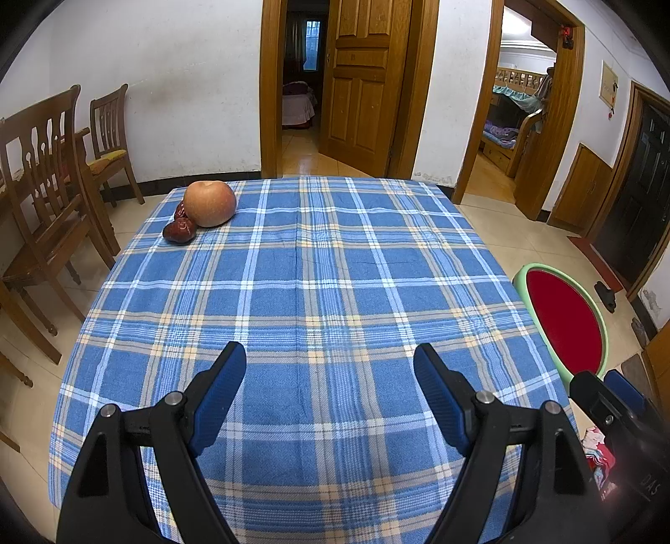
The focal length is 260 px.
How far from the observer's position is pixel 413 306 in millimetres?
257

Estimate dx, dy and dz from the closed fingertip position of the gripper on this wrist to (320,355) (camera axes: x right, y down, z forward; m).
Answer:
(-0.009, 0.032, 0.081)

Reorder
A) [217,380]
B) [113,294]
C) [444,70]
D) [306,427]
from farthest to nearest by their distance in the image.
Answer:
[444,70] → [113,294] → [306,427] → [217,380]

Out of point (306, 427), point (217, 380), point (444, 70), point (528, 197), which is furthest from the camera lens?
point (528, 197)

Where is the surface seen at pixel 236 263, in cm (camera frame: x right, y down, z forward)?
(-11.2, -1.6, 28.7)

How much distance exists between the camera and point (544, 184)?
5.046 feet

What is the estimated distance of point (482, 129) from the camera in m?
1.29

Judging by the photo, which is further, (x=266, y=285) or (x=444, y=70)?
(x=444, y=70)

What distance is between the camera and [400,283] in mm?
280

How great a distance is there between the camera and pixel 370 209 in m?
0.39

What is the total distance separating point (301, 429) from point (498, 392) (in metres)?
0.18

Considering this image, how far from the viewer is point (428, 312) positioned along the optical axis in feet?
0.83

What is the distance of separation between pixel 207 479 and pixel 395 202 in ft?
1.45

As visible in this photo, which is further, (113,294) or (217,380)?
(113,294)

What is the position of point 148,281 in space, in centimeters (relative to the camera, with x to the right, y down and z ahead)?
(-22.2, 0.6, 25.4)

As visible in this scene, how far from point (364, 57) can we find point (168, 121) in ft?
4.69

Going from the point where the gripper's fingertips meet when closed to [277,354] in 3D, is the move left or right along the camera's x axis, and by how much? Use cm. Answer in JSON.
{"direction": "left", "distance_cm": 4.6}

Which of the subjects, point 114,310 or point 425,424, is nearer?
point 425,424

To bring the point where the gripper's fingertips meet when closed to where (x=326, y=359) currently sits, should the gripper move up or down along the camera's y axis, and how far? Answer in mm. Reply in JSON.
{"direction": "down", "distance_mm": 35}

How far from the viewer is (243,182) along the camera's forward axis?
17.44 inches

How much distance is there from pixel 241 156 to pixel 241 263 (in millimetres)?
1475

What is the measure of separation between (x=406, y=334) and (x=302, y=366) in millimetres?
102

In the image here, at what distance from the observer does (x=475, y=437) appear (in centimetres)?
5.7

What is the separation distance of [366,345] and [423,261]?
0.14 m

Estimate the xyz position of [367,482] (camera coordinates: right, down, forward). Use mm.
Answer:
(24, 144, 137)

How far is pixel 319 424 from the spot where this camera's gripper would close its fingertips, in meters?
0.08

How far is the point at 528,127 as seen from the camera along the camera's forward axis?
2.10 meters
